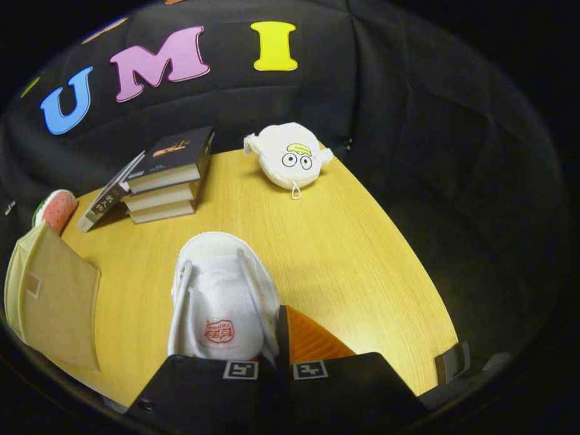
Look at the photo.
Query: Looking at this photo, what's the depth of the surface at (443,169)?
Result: The surface at (443,169) sits about 50.7 centimetres away.
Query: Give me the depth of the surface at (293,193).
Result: The depth is 42.0 centimetres.
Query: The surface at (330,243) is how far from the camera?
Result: Depth: 32.8 centimetres.
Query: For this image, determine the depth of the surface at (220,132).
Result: 66.3 centimetres from the camera.
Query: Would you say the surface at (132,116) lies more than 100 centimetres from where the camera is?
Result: no
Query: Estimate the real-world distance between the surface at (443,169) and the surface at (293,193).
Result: It's about 51.5 centimetres.
